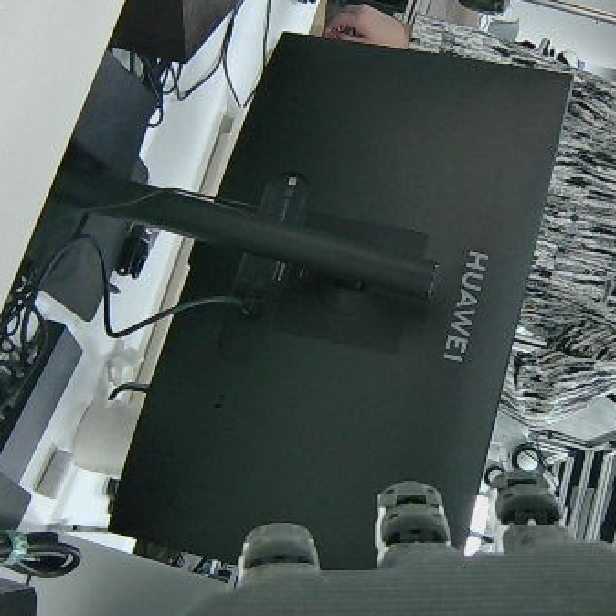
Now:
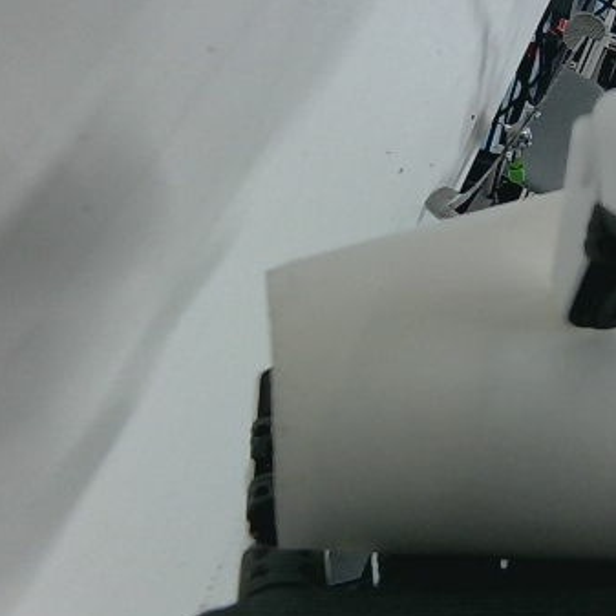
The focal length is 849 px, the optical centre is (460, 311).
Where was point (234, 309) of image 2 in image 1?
out of view
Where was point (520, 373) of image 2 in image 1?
out of view
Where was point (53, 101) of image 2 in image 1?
out of view
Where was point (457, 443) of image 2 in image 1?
out of view
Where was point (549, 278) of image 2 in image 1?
out of view
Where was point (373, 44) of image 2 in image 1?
out of view
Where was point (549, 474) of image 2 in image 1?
out of view
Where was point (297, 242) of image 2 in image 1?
out of view
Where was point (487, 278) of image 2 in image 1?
out of view
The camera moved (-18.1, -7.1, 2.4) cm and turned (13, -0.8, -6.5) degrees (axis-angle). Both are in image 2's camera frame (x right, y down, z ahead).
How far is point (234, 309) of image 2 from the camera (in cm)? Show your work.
Match in image 1: out of view, so can't triangulate
Depth by eye ≈ 29.7 cm
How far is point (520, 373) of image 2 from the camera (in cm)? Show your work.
Match in image 1: out of view, so can't triangulate
Depth by eye ≈ 12.7 cm
